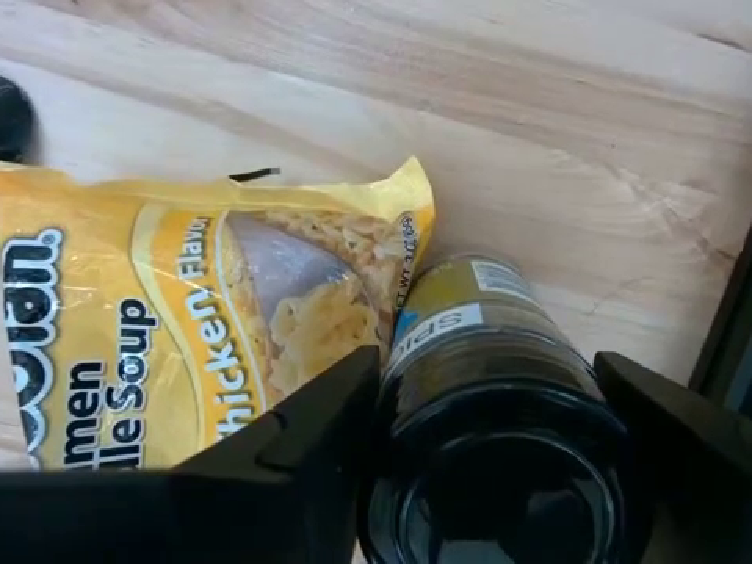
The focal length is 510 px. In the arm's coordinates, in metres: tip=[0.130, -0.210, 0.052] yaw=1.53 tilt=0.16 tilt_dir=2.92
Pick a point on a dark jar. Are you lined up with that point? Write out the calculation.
Dark jar: pixel (489, 400)
Where the gripper would land: (491, 370)
Offset right in the picture: about -0.005 m
Offset up in the picture: about 0.010 m (measured in the arm's xy plane; from this camera angle, the point appears below the landing spot)
Picture right, in the arm's axes = (cos(yaw), sin(yaw)) = (cos(1.53), sin(1.53)) = (0.041, 0.999)
Picture up, in the arm's axes = (-sin(yaw), cos(yaw)) = (-0.999, 0.041)
Move = offset right * picture right + offset up * picture up = -0.005 * (0.041, 0.999) + 0.010 * (-0.999, 0.041) = (-0.010, -0.005) m
Goal = tip + move = (0.130, -0.210) + (-0.010, -0.005) = (0.120, -0.215) m
Distance to move = sqrt((-0.010)^2 + (-0.005)^2) = 0.011 m
Lined up (within 0.02 m)? 0.011 < 0.02, so yes
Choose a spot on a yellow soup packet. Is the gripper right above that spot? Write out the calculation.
Yellow soup packet: pixel (176, 337)
Where the gripper would land: (491, 370)
Offset right in the picture: about -0.077 m
Offset up in the picture: about 0.001 m
Picture right, in the arm's axes = (cos(yaw), sin(yaw)) = (cos(1.53), sin(1.53)) = (0.041, 0.999)
Picture up, in the arm's axes = (-sin(yaw), cos(yaw)) = (-0.999, 0.041)
Move = offset right * picture right + offset up * picture up = -0.077 * (0.041, 0.999) + 0.001 * (-0.999, 0.041) = (-0.004, -0.077) m
Goal = tip + move = (0.130, -0.210) + (-0.004, -0.077) = (0.126, -0.287) m
Distance to move = sqrt((-0.004)^2 + (-0.077)^2) = 0.077 m
Lined up (within 0.02 m)? 0.077 >= 0.02, so no
